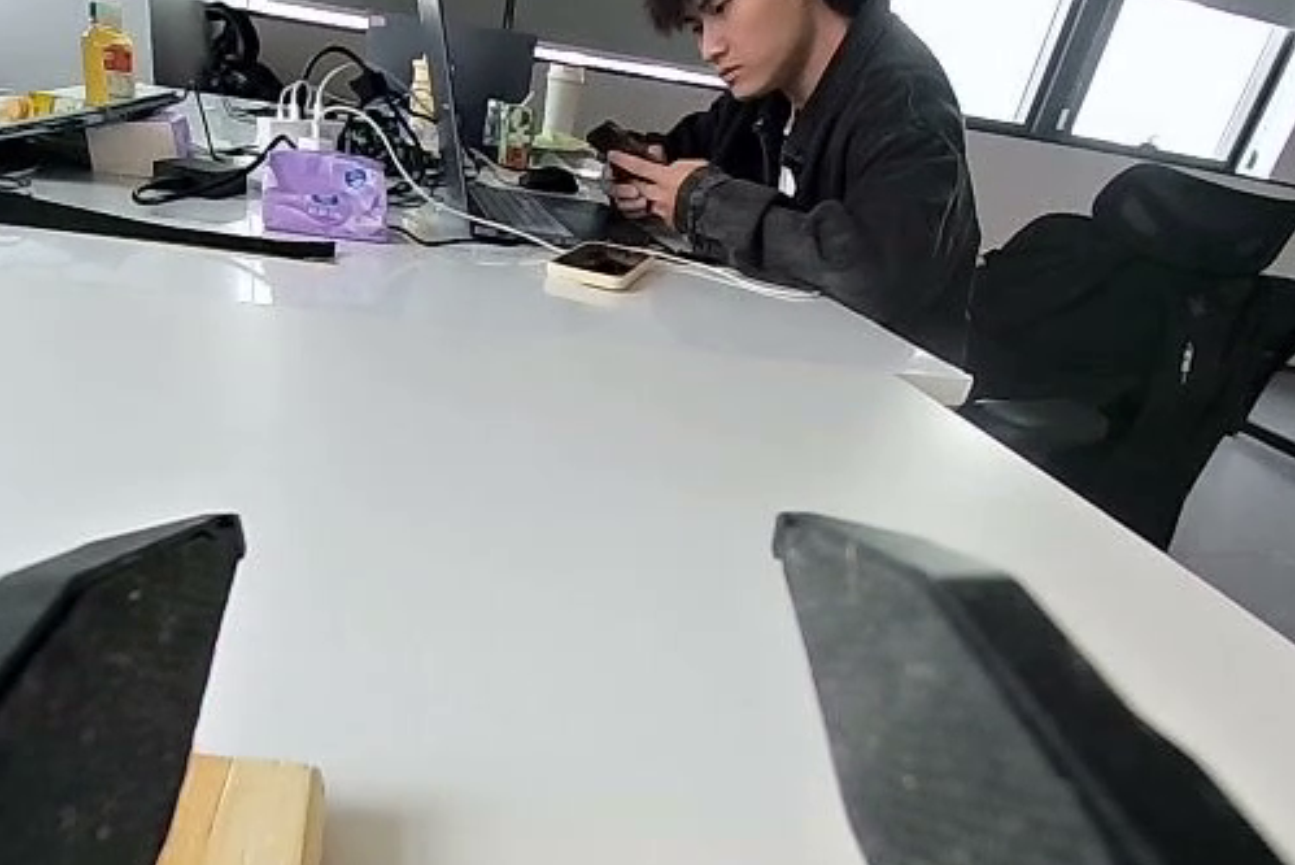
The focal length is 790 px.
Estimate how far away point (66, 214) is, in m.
0.632
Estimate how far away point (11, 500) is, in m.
0.292
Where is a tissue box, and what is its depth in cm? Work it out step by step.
Location: (320, 190)
Endpoints: (263, 188), (384, 199)
Span in the image = √((384 - 263)² + (199 - 188)²) = 121 px
Real span ≈ 10.8 cm
Distance = focal length · real span / span in the image = 790 · 10.8 / 121 = 70.5 cm
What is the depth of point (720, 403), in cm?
48.5
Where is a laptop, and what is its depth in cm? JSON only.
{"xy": [567, 222], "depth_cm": 90.5}
